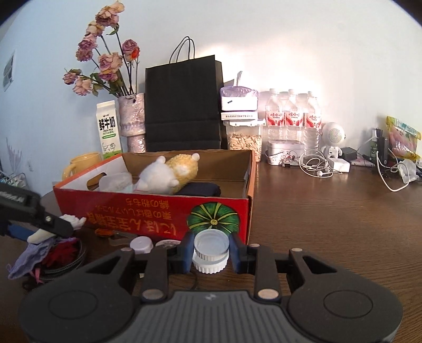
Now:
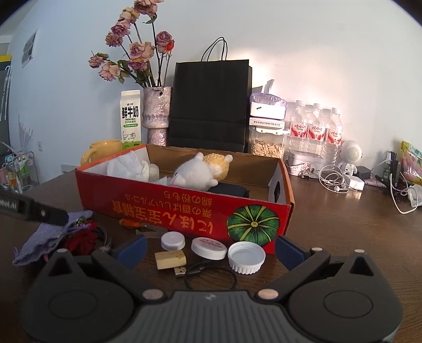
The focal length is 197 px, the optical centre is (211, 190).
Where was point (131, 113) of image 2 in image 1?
[108, 124]
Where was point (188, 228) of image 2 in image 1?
[154, 231]
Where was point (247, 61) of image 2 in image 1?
[213, 56]
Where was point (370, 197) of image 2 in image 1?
[358, 178]
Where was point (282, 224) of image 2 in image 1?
[242, 219]
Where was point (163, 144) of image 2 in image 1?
[143, 150]
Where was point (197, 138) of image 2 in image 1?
[174, 140]
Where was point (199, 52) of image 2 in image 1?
[167, 54]
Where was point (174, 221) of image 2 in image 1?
[141, 226]
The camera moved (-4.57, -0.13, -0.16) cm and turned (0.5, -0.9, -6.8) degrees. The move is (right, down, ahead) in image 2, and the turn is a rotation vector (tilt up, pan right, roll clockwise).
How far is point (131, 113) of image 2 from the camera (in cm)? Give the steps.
In image 1: (108, 124)
Lens distortion: too large to triangulate
Depth ≈ 59.3 cm
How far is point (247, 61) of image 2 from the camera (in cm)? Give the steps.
In image 1: (213, 56)
Lens distortion: too large to triangulate
Depth ≈ 46.8 cm
